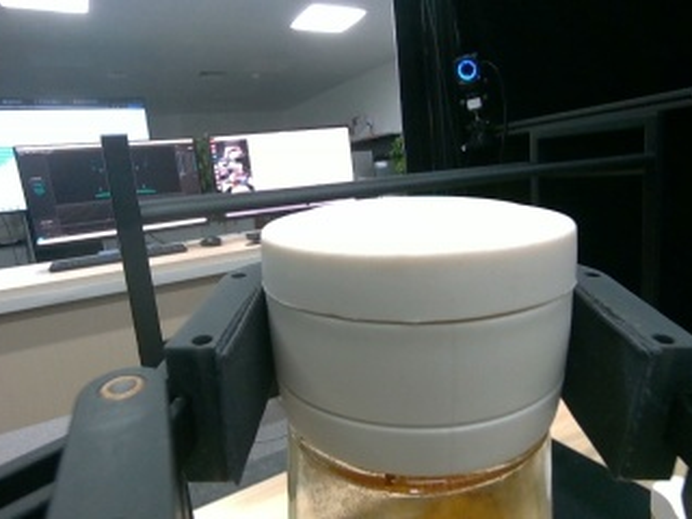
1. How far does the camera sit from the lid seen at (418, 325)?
about 65 millimeters
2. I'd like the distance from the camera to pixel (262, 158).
about 1846 millimeters
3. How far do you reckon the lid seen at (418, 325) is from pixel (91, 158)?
about 1816 millimeters
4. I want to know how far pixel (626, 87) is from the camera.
about 940 millimeters
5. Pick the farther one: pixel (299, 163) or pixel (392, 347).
pixel (299, 163)
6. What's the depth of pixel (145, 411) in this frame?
about 65 millimeters
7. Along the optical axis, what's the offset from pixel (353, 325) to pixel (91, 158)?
about 1558 millimeters
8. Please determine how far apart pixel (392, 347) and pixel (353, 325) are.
about 6 millimeters
